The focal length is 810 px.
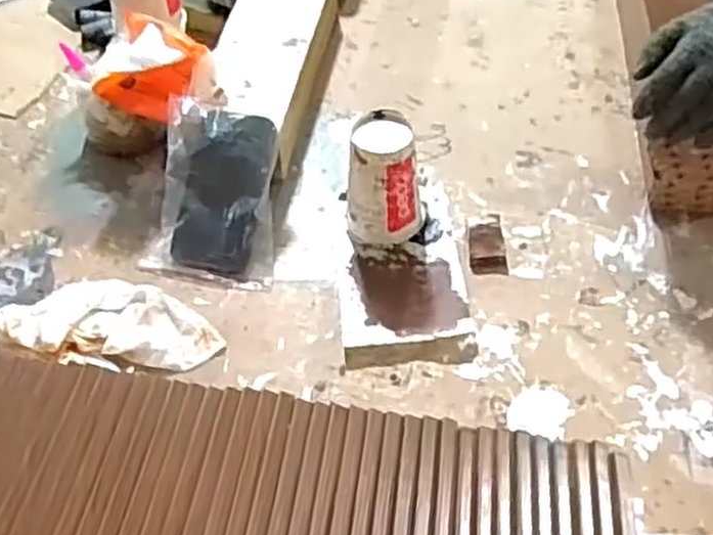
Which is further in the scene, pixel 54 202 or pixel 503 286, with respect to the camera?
pixel 54 202

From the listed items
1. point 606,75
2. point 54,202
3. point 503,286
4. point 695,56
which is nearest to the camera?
point 695,56

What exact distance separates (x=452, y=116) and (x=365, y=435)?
1.765ft

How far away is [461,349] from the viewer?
0.765m

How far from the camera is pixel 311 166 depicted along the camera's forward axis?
37.25 inches

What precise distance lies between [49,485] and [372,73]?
0.692 m

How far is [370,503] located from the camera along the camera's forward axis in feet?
1.815

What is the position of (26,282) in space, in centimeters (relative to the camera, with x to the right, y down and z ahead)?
(-33.4, 1.5, 82.5)

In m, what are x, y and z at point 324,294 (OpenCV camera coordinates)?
(-0.032, 0.027, 0.814)

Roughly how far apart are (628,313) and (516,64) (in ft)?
1.397

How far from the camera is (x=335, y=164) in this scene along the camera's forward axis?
948 mm

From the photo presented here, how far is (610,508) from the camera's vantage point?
21.58 inches

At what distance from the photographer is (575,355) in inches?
30.01

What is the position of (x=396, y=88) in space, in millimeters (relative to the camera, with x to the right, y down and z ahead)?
(52, -233, 1044)

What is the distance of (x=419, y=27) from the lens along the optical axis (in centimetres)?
114.0

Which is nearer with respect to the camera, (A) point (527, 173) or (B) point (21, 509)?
(B) point (21, 509)

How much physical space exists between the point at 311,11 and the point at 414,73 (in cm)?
15.8

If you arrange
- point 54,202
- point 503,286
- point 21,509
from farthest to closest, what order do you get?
1. point 54,202
2. point 503,286
3. point 21,509

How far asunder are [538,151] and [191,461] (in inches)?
22.75

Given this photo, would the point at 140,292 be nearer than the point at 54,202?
Yes

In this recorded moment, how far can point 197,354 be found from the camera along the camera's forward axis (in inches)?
29.98

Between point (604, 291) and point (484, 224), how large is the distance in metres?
0.140

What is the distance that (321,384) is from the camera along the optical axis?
29.23 inches
